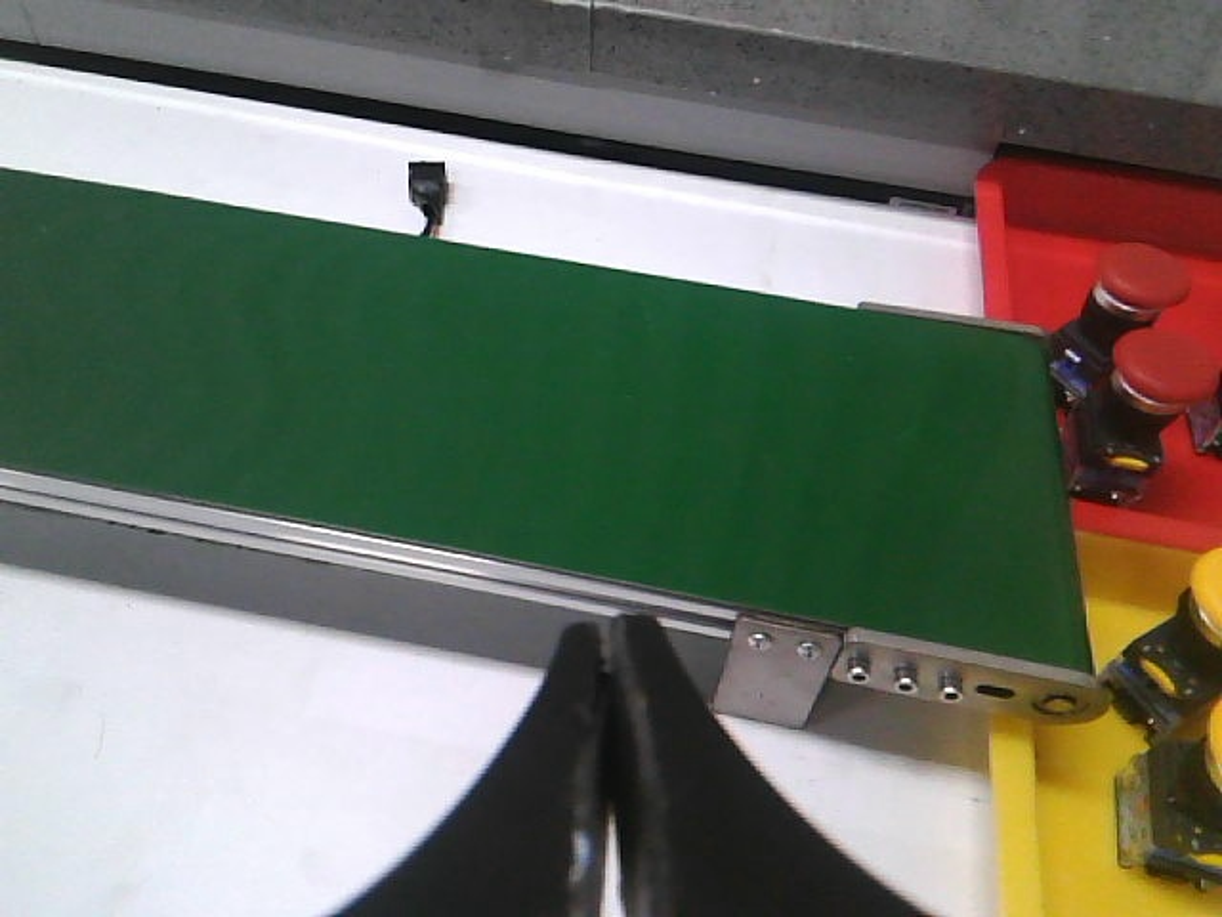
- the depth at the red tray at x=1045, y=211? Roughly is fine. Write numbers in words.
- fifty-two centimetres
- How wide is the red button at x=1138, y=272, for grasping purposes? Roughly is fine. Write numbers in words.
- four centimetres
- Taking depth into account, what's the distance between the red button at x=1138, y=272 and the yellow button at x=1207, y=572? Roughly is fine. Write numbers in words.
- fifteen centimetres
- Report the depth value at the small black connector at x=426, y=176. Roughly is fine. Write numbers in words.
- fifty-two centimetres
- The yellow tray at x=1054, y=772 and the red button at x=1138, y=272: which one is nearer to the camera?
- the yellow tray
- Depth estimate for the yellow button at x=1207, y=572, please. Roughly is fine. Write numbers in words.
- thirty-one centimetres
